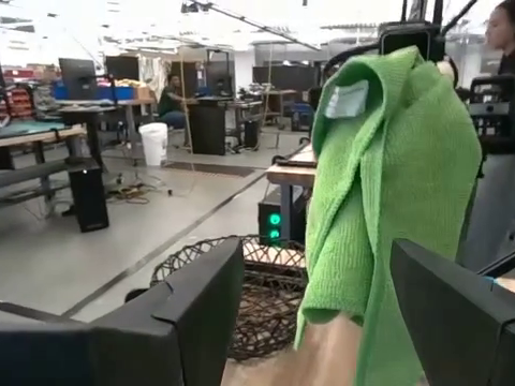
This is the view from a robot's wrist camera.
If you want to line up with the green towel at (396, 140), is it a left or a right move?
Answer: That's right.
The green towel at (396, 140): how far in front of the fingers, along the direction the hand points?
Answer: 8.2 cm along the approach axis.
